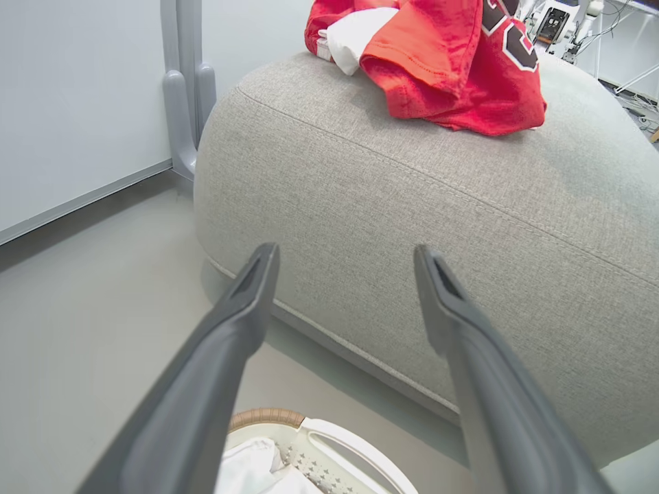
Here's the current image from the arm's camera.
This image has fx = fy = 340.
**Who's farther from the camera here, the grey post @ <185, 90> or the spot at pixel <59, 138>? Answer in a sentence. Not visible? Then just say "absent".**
Between the grey post @ <185, 90> and the spot at pixel <59, 138>, the greater distance from the camera belongs to the grey post @ <185, 90>.

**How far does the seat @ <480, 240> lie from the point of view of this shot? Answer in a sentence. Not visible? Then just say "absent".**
The depth of the seat @ <480, 240> is 262 mm.

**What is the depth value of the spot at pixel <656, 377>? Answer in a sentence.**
The spot at pixel <656, 377> has a depth from the camera of 246 mm.

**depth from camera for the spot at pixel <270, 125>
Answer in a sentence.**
The distance between the lens and the spot at pixel <270, 125> is 310 mm.

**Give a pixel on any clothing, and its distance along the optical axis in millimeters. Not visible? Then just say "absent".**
<446, 62>, 265 mm

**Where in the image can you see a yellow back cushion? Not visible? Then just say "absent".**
absent

